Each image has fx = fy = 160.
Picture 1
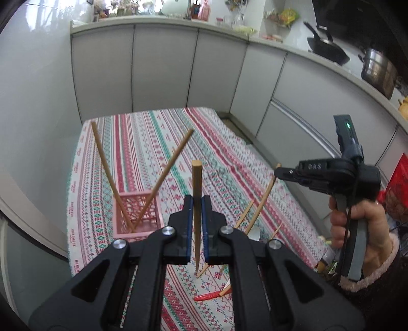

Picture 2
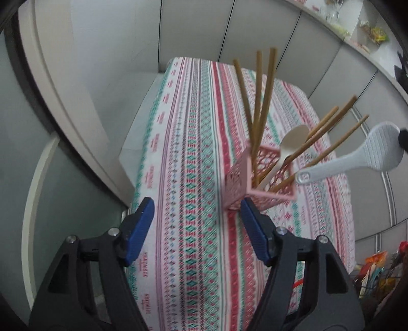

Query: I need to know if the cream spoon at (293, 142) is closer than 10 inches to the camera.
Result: Yes.
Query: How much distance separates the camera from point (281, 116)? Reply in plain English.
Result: Maybe 16.2 inches.
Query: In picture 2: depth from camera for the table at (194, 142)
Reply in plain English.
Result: Somewhere near 11.8 inches.
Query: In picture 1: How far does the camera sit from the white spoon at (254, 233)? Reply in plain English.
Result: It's 12.1 inches away.
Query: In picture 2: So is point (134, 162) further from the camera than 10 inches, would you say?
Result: Yes.
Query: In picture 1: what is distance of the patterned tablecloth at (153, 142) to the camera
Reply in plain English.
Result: 19.2 inches or so.
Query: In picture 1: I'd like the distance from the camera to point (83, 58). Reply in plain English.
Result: The depth is 22.5 inches.
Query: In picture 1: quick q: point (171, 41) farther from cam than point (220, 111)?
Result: No.
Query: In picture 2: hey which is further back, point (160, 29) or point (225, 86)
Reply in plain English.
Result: Looks like point (160, 29).
